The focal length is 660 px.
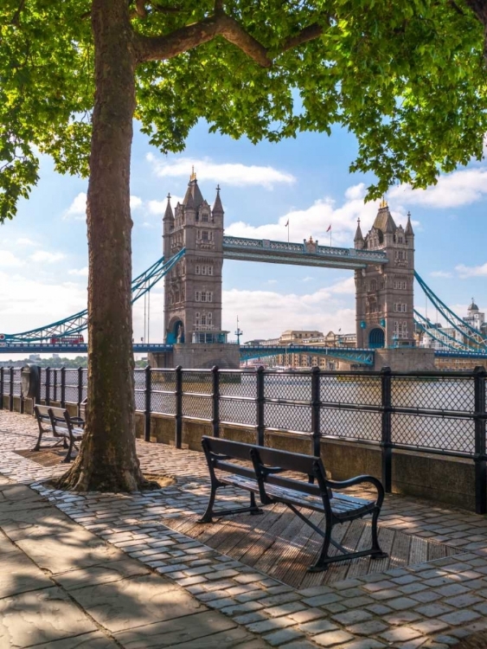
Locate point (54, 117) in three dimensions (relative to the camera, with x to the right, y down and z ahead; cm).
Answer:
(-320, -350, 1123)

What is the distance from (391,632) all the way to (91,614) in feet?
4.63

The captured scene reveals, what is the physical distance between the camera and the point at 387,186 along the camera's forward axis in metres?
11.0

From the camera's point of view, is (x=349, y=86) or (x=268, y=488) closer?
(x=268, y=488)

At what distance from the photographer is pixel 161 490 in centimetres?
648

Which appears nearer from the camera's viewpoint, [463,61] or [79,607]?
[79,607]

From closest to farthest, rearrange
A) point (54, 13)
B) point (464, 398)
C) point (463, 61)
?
1. point (464, 398)
2. point (463, 61)
3. point (54, 13)

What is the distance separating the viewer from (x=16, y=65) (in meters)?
8.82

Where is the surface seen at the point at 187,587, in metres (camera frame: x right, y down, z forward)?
(-0.30, 1.42, 3.57)

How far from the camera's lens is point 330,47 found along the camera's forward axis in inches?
221

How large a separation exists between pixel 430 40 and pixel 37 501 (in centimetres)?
536

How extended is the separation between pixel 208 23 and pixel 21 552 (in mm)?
6310

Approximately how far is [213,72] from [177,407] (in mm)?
5267

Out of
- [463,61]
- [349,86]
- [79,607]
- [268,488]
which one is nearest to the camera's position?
[79,607]

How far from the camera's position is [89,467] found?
6.49 meters

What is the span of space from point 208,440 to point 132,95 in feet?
12.8

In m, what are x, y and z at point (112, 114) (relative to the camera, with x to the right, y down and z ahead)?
(-1.34, -2.15, 6.81)

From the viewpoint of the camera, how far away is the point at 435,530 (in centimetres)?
489

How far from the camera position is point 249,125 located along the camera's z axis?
11.3 meters

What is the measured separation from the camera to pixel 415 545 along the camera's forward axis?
4438mm

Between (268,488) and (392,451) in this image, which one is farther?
(392,451)

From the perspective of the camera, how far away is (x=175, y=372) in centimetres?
1040

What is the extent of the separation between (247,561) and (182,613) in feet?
3.11
